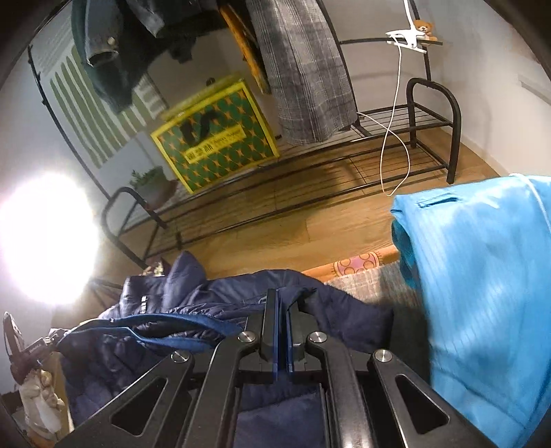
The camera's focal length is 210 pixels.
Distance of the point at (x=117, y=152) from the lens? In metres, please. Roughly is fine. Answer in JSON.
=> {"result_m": 0.60}
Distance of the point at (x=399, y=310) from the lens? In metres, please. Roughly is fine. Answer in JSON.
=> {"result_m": 0.18}
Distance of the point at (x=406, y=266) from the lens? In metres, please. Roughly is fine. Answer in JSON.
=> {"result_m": 0.18}
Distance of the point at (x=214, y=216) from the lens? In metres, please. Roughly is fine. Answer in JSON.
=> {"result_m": 0.97}
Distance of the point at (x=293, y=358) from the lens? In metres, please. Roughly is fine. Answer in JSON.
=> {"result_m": 0.07}
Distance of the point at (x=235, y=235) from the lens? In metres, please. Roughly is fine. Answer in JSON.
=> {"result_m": 0.85}
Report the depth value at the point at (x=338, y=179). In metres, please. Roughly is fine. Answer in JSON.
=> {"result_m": 0.85}
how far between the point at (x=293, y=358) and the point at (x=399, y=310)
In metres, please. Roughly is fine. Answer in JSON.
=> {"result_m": 0.16}
